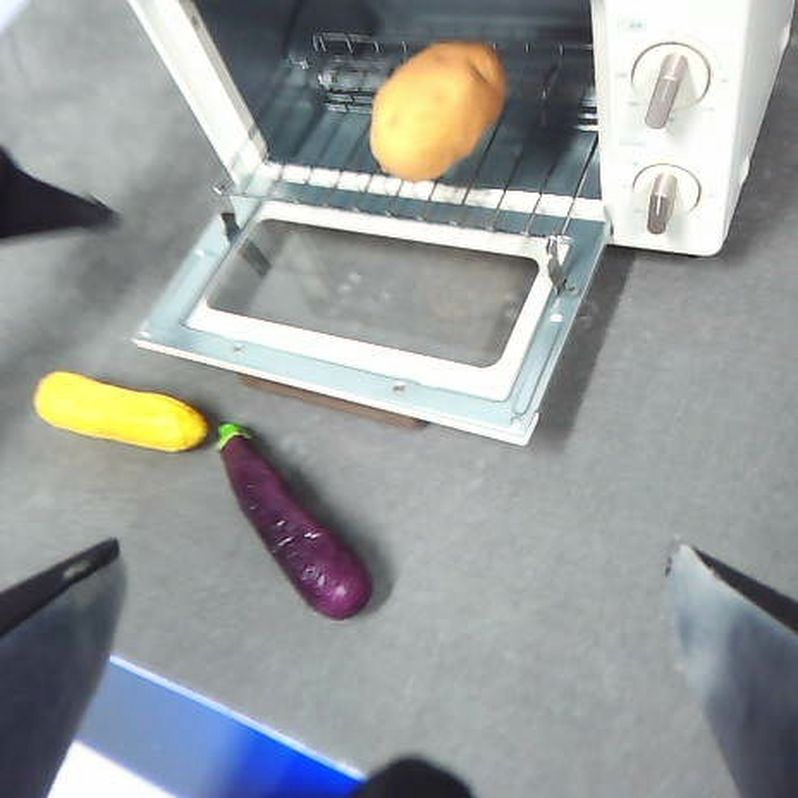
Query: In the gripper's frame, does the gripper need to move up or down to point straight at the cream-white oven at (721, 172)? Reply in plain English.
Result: For pointing at the cream-white oven at (721, 172), the required vertical shift in the gripper's own frame is up.
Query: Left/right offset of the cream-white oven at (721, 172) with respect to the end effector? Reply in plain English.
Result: For the fingers to line up with the cream-white oven at (721, 172), the hand should shift 17.3 centimeters to the right.
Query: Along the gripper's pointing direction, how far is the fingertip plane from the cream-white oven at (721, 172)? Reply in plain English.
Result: The approach depth from the fingertips to the cream-white oven at (721, 172) is about 32.0 centimeters.
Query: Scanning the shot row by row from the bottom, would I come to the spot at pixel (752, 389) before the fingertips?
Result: No.
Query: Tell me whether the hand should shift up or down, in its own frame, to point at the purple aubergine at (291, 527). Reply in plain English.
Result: In the tool frame, the vertical direction toward the purple aubergine at (291, 527) is down.
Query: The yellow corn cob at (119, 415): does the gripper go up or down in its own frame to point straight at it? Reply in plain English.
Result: For pointing at the yellow corn cob at (119, 415), the required vertical shift in the gripper's own frame is down.
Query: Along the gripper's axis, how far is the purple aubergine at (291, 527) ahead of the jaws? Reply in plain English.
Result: The forward offset of the purple aubergine at (291, 527) from the gripper's fingertips along the gripper's pointing direction is 27.1 centimeters.
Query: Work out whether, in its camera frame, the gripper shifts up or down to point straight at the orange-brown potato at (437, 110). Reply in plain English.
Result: Pointing the TCP at the orange-brown potato at (437, 110) means moving it in the image up.
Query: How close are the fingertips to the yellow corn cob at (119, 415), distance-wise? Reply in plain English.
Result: Measured at the fingertips, my distance to the yellow corn cob at (119, 415) is 43.4 centimeters.
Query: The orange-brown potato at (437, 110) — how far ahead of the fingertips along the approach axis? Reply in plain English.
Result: The remaining forward travel before the fingers are even with the orange-brown potato at (437, 110) is 35.5 centimeters.
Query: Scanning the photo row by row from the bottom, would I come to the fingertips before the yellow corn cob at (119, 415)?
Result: Yes.
